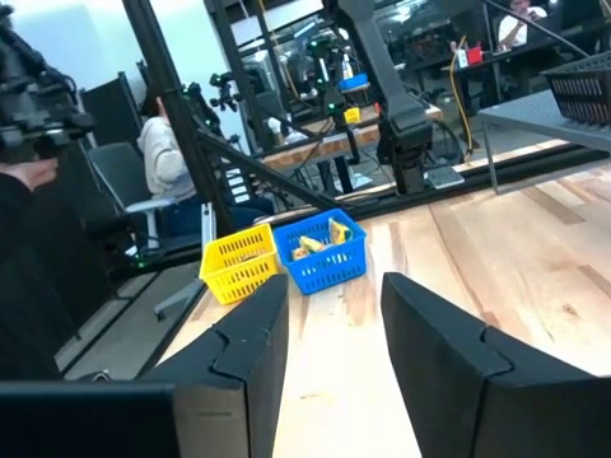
Which is at a greater distance from the camera, pixel [143, 33] or pixel [183, 434]?
(A) pixel [143, 33]
(B) pixel [183, 434]
-> A
From where the camera sits, does pixel [550, 349] lie nearer than pixel [443, 340]?
(A) No
(B) Yes
-> A
Which of pixel [546, 145] and pixel [470, 78] is at the greater distance from the camera?
(A) pixel [546, 145]
(B) pixel [470, 78]
-> B
what depth is pixel [512, 65] at
(A) 6998 millimeters
(B) 3494 millimeters
(C) 14018 millimeters
-> B
How far is pixel [512, 65] to pixel [143, 33]?
(A) 2067 millimeters
(B) 3634 millimeters
(C) 1176 millimeters
(D) 6387 millimeters
-> B
Can you measure pixel [550, 349] to pixel [443, 340]?
(A) 330 millimeters
(B) 552 millimeters
(C) 197 millimeters
(D) 923 millimeters
-> A
How far do you reckon pixel [546, 145] is from pixel [183, 434]?
(A) 451 millimeters
(B) 851 millimeters
-> B
